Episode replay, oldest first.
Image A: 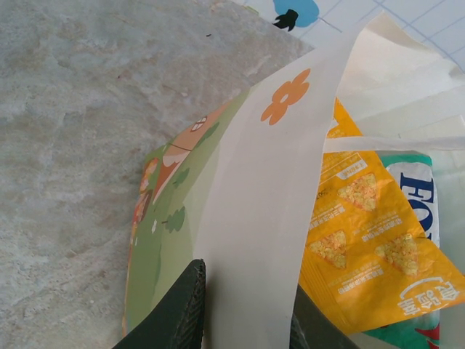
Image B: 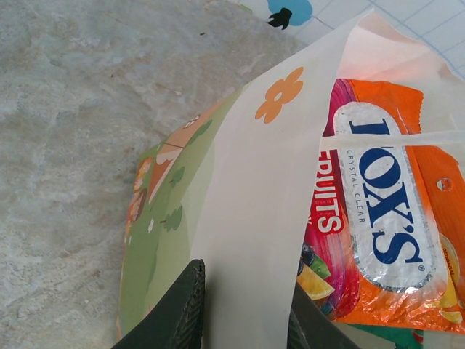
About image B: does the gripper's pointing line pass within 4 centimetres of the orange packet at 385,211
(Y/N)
N

